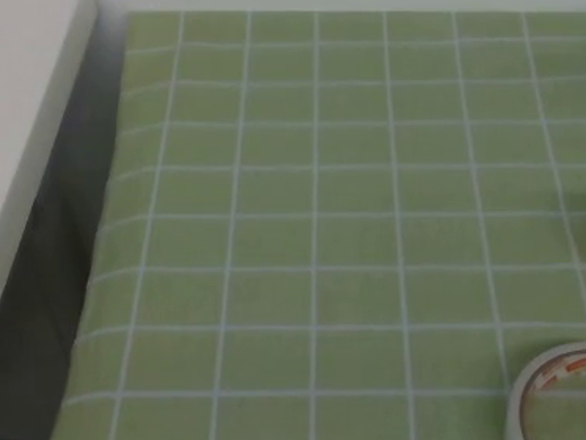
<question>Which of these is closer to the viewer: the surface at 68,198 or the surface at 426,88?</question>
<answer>surface at 426,88</answer>
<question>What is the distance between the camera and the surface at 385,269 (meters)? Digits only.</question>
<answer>0.564</answer>
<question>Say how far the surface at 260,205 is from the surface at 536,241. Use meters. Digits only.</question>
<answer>0.172</answer>
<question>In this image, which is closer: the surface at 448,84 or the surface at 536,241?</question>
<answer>surface at 536,241</answer>
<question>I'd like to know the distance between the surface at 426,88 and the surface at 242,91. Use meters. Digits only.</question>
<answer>0.132</answer>
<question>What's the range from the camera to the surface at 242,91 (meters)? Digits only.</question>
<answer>0.691</answer>
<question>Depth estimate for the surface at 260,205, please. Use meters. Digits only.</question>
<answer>0.607</answer>
